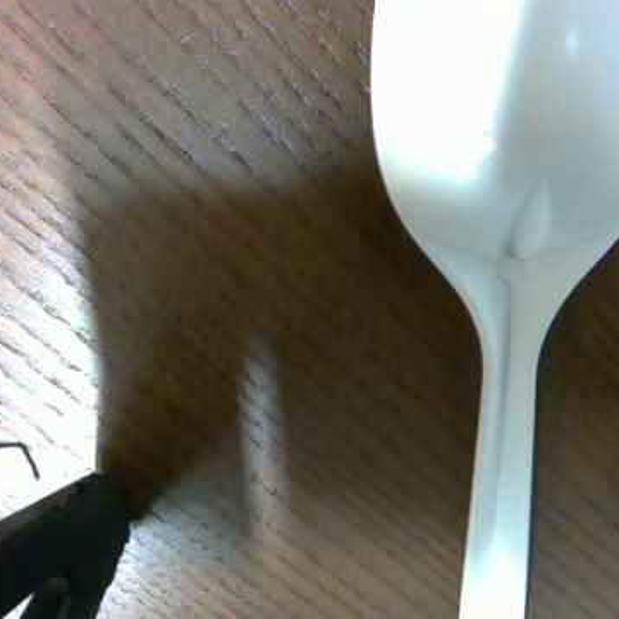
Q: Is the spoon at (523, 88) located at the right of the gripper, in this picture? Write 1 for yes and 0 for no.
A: 1
